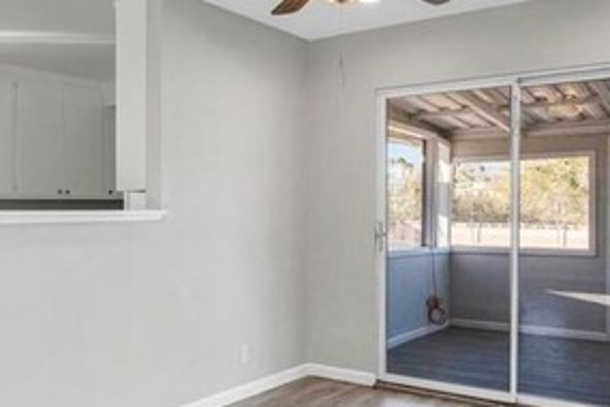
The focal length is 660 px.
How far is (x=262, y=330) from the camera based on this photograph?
466 cm

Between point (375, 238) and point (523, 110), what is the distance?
1.33 m

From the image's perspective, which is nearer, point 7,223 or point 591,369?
point 7,223

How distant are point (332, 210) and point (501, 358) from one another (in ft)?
5.75

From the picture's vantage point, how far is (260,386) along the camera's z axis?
4601mm

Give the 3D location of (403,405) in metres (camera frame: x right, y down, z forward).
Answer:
(0.64, 1.34, 4.35)

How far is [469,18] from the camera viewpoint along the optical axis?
176 inches

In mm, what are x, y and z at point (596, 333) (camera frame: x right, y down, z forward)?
(1987, 897, 4649)

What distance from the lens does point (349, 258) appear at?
4952 mm

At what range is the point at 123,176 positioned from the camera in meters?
3.94

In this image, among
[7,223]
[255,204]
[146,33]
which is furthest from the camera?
[255,204]

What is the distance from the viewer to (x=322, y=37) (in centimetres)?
506

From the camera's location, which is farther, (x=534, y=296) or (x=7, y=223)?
(x=534, y=296)

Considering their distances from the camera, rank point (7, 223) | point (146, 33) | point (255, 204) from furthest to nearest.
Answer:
point (255, 204)
point (146, 33)
point (7, 223)

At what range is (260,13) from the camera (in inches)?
174

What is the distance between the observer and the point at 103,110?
6507 mm

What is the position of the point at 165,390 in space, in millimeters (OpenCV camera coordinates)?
(-842, 1128, 3870)

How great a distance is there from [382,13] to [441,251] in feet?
6.88

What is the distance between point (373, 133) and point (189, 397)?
7.45 feet

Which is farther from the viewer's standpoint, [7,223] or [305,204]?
[305,204]

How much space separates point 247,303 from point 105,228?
4.40ft

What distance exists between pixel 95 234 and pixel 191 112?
1020 mm

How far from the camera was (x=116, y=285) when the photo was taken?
11.7 ft
